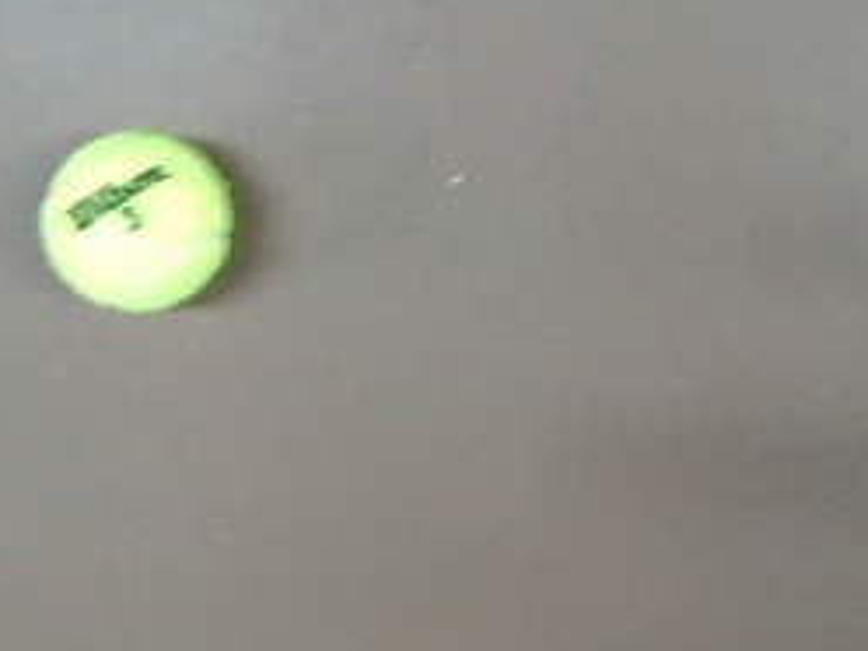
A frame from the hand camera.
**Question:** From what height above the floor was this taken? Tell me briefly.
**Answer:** The camera is 547 millimetres above the floor.

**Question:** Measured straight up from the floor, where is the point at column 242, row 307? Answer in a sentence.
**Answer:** Relative to the floor, the height of the point at column 242, row 307 is 0 millimetres.

